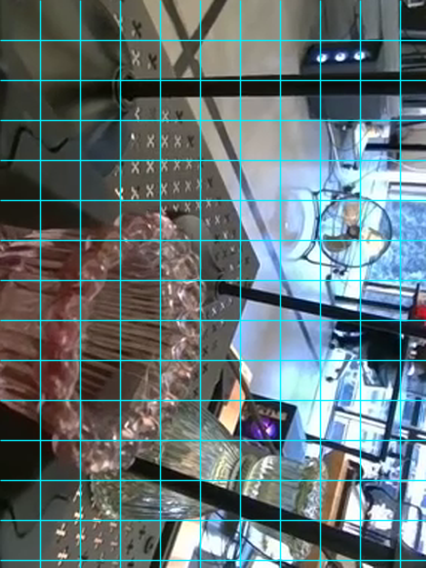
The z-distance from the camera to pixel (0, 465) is 7 centimeters.
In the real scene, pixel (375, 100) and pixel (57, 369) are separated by 346 centimeters, point to point.
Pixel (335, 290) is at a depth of 448 centimeters.
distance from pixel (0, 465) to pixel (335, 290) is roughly 456 centimeters
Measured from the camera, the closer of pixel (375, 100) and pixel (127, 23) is pixel (127, 23).
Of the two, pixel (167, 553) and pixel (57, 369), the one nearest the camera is pixel (57, 369).
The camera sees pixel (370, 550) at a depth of 13 centimeters.
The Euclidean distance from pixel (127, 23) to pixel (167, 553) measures 58 centimeters.
